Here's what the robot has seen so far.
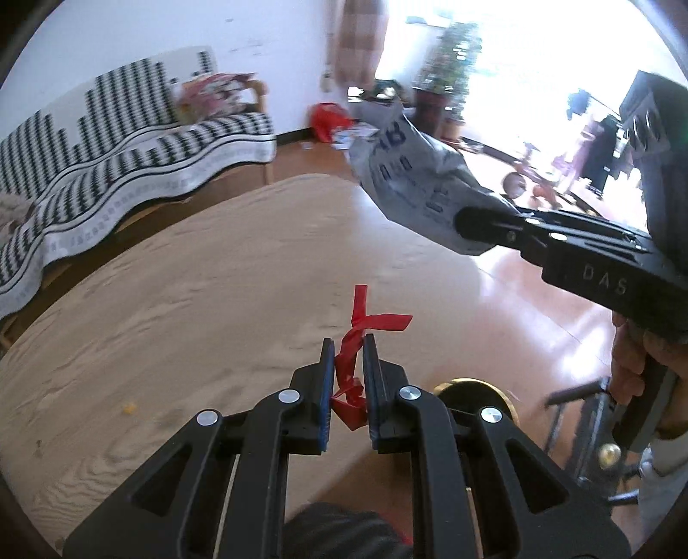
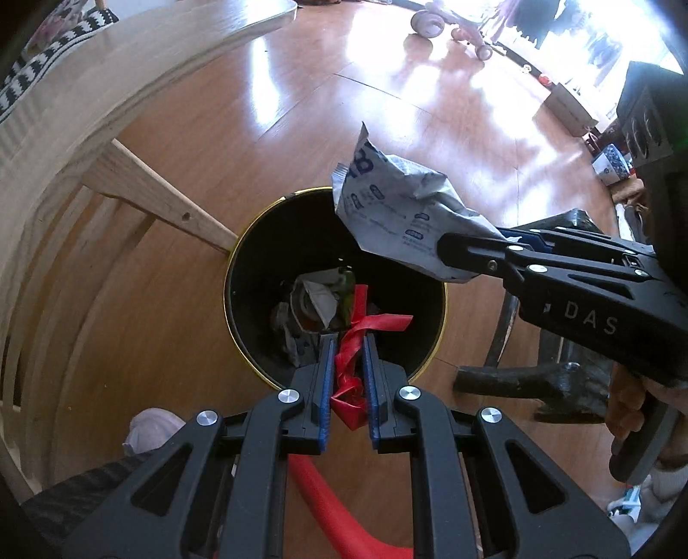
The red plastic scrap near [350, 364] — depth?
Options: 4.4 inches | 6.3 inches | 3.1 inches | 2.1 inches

4.4 inches

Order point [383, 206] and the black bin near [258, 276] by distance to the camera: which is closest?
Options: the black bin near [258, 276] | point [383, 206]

point [383, 206]

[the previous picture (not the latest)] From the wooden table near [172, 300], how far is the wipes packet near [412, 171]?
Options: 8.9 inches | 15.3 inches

15.3 inches

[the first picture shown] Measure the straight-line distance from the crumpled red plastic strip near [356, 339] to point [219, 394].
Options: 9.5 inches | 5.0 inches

9.5 inches

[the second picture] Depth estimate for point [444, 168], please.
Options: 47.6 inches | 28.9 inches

28.9 inches

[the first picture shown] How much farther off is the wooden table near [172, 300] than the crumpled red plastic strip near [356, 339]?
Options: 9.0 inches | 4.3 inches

9.0 inches

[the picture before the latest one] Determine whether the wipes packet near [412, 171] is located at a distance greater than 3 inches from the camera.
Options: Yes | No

Yes

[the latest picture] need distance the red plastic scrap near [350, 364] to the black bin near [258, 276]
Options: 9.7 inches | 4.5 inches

9.7 inches

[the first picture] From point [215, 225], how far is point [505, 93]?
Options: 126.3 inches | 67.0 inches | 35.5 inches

126.3 inches

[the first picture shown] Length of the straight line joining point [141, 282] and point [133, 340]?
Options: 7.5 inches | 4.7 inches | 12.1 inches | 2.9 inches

4.7 inches

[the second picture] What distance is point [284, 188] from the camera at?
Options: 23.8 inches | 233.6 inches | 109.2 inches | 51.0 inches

23.8 inches

